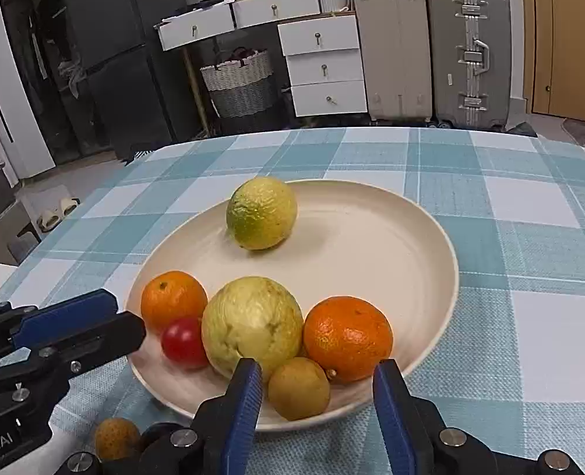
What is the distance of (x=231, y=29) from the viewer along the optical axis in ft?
4.990

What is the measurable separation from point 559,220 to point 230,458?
11.45 inches

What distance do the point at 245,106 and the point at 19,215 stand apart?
127.2 cm

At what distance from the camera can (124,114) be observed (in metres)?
1.913

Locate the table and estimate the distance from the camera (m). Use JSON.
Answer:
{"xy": [563, 300], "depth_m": 0.174}

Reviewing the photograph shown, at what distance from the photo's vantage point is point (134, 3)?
145.4 centimetres

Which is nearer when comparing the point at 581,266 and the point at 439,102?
the point at 581,266

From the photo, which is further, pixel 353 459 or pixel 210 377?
pixel 210 377

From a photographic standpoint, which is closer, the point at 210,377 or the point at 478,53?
the point at 210,377

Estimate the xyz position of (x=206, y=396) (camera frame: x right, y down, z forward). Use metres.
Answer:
(-0.045, 0.079, 0.164)

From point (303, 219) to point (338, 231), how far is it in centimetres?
3.5

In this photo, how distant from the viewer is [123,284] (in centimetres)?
27.8

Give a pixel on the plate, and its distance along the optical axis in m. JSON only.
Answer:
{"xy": [423, 230], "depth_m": 0.218}

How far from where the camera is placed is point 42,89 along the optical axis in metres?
2.053

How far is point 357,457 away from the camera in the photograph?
0.135 m

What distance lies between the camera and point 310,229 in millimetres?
271

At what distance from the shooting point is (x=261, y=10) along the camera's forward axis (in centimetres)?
143.0

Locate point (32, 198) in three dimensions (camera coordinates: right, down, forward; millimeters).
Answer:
(-2094, -389, 2312)

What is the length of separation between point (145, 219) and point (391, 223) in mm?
263
